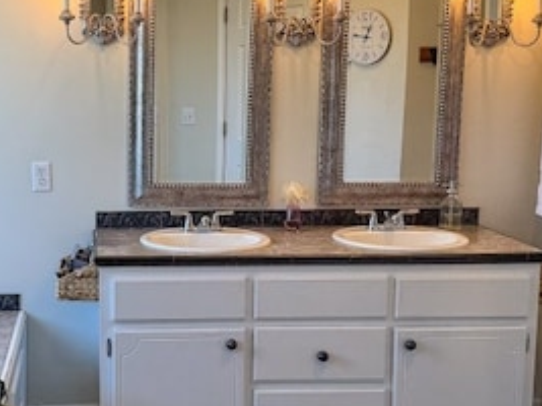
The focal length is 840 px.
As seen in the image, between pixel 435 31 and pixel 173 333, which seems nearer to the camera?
pixel 173 333

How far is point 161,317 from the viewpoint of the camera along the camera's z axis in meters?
2.89

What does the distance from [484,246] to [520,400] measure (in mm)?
568

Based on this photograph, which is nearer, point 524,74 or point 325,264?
point 325,264

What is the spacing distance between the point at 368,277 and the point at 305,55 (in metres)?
0.95

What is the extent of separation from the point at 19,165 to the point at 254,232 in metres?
0.96

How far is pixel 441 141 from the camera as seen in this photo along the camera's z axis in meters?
3.54

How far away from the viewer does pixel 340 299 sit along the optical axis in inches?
118

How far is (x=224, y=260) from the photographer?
9.51ft

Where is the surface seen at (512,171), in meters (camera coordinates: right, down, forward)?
(0.98, -0.13, 3.65)

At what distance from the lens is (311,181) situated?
348 centimetres

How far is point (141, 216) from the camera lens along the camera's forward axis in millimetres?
3351

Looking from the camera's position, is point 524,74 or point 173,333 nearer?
point 173,333

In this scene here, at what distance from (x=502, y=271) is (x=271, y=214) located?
0.90 meters

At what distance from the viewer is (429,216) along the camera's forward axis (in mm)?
3576

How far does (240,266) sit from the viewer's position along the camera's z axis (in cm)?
292

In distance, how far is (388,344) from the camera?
306 centimetres

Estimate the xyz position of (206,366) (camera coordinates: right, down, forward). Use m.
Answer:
(-0.23, 0.57, 2.94)

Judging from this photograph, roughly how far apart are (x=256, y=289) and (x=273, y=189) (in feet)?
2.04

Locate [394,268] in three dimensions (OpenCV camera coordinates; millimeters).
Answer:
(421, 229, 3025)

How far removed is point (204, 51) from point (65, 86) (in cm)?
56
